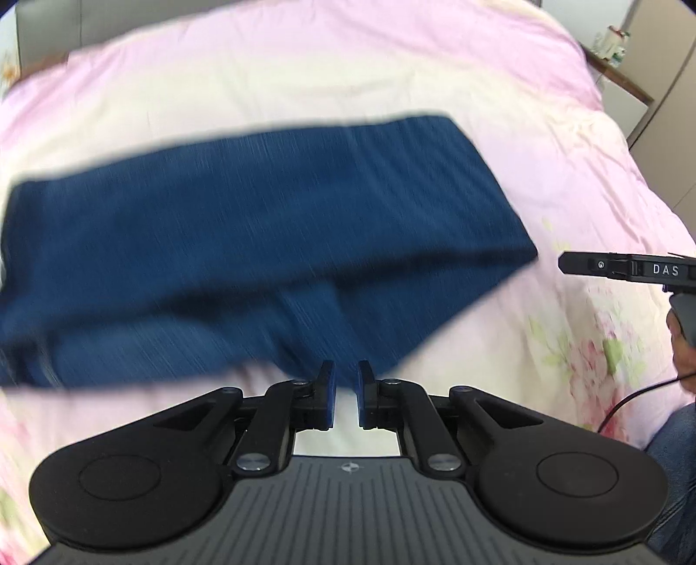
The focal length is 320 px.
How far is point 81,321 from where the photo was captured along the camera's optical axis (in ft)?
0.602

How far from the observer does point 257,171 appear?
27.6cm

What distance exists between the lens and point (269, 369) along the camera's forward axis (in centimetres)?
20.2

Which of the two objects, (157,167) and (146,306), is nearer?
(146,306)

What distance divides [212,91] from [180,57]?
0.172 meters

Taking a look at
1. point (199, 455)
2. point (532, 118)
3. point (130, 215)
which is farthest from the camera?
point (532, 118)

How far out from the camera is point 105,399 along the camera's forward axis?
0.576 ft

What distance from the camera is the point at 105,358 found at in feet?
0.581

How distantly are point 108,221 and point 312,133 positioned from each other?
23.0 cm

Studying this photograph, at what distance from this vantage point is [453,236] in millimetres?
278

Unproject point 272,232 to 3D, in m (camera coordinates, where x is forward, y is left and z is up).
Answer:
(0.243, 0.062, 0.044)

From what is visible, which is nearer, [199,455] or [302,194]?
[199,455]

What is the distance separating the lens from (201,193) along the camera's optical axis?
25.4 cm

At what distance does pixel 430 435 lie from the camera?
0.070 meters

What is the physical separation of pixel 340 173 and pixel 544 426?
279 millimetres

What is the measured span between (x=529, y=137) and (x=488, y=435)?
1.708 ft

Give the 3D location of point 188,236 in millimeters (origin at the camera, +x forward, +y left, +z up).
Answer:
(232, 131, 42)

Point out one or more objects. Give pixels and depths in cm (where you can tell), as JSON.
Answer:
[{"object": "pink bedspread", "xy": [348, 65], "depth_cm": 42.1}, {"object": "dark blue pants", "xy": [261, 244], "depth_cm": 23.6}, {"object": "bedside shelf", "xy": [618, 65]}]
